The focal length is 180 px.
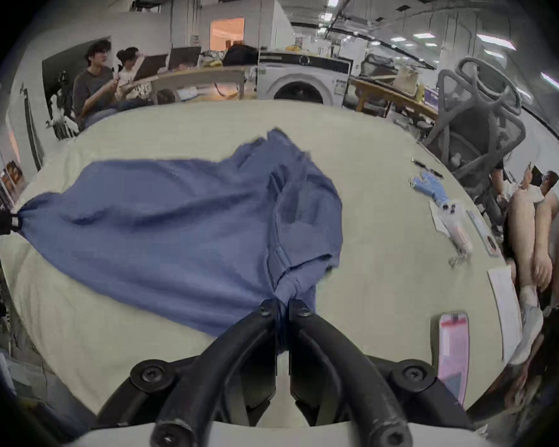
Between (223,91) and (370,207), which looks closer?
(370,207)

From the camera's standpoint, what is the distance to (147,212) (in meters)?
0.194

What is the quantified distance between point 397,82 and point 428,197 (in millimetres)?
1119

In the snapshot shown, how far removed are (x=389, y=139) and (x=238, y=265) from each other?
2.241 ft

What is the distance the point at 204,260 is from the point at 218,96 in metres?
1.723

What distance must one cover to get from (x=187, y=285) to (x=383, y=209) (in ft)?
0.983

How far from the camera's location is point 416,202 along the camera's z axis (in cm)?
30.1

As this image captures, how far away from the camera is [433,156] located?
1.759ft

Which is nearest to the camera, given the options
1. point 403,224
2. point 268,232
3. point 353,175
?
point 268,232

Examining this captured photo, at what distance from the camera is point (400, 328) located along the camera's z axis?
0.497 feet

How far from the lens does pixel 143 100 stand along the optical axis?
1028 mm

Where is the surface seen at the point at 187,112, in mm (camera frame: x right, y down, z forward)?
(-375, -448, 586)

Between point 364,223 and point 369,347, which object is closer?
point 369,347

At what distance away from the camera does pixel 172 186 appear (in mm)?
247

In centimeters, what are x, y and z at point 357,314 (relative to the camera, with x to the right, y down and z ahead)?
(8.2, 9.6, 16.5)

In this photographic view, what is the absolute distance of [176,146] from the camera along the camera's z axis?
0.365 meters

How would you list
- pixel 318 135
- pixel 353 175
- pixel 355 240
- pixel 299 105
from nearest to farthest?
pixel 355 240
pixel 353 175
pixel 318 135
pixel 299 105

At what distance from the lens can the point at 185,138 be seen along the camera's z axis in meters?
0.397

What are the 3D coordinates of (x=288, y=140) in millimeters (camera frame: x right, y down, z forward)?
(16, -162, 328)

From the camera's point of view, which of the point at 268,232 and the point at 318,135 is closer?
the point at 268,232

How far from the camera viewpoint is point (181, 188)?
24.0cm

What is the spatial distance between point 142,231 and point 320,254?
0.704 feet

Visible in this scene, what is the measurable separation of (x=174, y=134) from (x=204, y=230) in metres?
0.407
